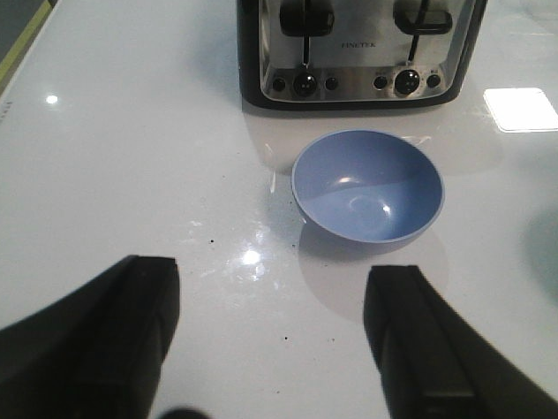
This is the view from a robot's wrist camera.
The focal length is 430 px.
I'd like to know the distance between point (86,271) and point (390,55). (Unit: millimetres)
Answer:
374 millimeters
please estimate depth for point (256,203)
(Unit: millimetres)
Answer:
439 millimeters
does point (426,171) exceed 190 millimeters in distance from the camera
Return a boolean.
Answer:
true
I want to know how far point (256,203) is from point (173,247). (Unit: millimetres)
Answer:
92 millimeters
How far does point (103,98) lie from the point of view of this shot, in millimetres?
Answer:
549 millimeters
How far is point (173,247) from me, looking through this camera, in millimetres?
Answer:
409 millimeters
Check whether the distance from the camera to point (390,55) is below 200 millimeters. Return a boolean.
Answer:
false
In this picture, how far from the camera is point (490,319), in millimetres?
Answer:
362 millimeters
